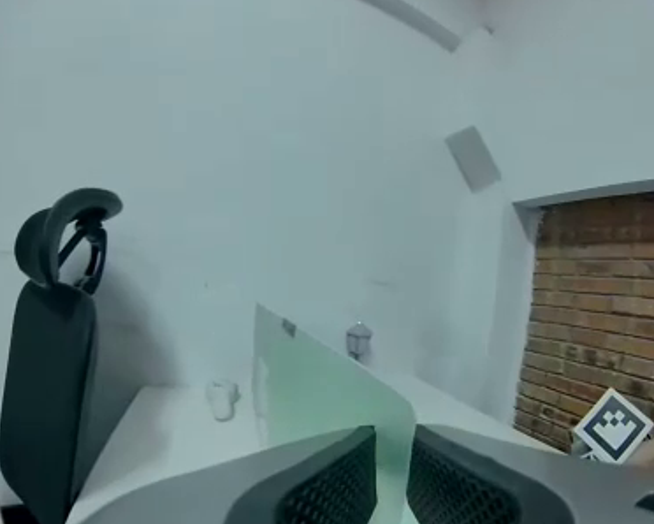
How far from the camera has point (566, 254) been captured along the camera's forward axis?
682 millimetres

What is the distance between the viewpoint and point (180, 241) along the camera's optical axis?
2.056 feet

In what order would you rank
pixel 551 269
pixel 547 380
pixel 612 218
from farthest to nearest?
1. pixel 551 269
2. pixel 547 380
3. pixel 612 218

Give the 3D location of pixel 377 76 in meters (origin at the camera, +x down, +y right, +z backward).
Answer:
(-0.631, 0.142, -0.810)

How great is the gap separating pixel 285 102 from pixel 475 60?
82.5cm

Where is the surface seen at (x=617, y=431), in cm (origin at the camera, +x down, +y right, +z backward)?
(15.9, 27.4, -12.7)

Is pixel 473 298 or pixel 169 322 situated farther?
pixel 473 298

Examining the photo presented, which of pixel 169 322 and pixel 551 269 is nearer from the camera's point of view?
pixel 169 322

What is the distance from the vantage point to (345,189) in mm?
762

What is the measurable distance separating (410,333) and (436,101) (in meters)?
0.866

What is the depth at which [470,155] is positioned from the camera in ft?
2.742

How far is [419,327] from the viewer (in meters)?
0.815

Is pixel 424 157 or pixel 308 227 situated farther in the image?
pixel 424 157

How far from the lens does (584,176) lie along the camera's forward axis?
0.540 metres

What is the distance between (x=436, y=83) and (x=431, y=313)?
887 mm

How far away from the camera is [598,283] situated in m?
0.558

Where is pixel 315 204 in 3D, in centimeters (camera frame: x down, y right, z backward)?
(-15.6, -3.3, -73.3)

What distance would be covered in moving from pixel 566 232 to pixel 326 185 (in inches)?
32.47

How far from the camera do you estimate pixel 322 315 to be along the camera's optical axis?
0.723m

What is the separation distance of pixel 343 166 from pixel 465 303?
2.045 feet

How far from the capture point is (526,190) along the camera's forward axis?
72.8cm

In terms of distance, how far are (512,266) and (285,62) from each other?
973 mm

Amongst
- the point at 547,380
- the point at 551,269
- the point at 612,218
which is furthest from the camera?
the point at 551,269
